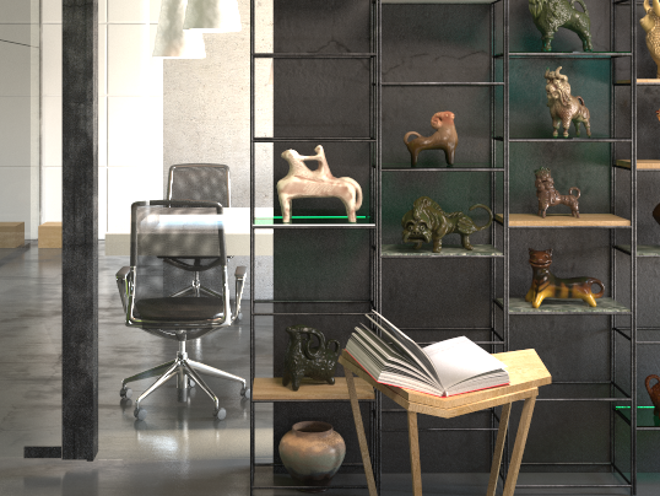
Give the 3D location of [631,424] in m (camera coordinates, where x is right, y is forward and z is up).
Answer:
(1.17, 4.40, -0.67)

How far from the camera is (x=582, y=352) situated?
463 centimetres

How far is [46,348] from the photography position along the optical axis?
4635 mm

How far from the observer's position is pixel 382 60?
4432 mm

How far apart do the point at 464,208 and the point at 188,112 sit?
1216mm

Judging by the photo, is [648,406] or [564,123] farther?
[648,406]

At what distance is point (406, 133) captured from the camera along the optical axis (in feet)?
14.7

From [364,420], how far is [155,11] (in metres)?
1.91

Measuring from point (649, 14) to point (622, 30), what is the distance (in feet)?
0.61

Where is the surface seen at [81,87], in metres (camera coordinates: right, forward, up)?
(-1.04, 4.46, 0.66)

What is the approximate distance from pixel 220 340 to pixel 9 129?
4.11ft

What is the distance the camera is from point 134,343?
4618mm

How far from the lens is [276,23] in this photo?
440cm

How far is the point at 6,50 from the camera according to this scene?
4.45 metres

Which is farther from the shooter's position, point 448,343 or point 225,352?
point 225,352

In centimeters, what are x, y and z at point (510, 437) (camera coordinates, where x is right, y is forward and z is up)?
(75, 467, -77)

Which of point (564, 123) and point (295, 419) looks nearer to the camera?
point (564, 123)

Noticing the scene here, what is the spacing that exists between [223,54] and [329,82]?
18.1 inches

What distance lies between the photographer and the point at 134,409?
4.66 meters

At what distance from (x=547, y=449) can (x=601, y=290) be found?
2.39 ft

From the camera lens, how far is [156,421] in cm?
467
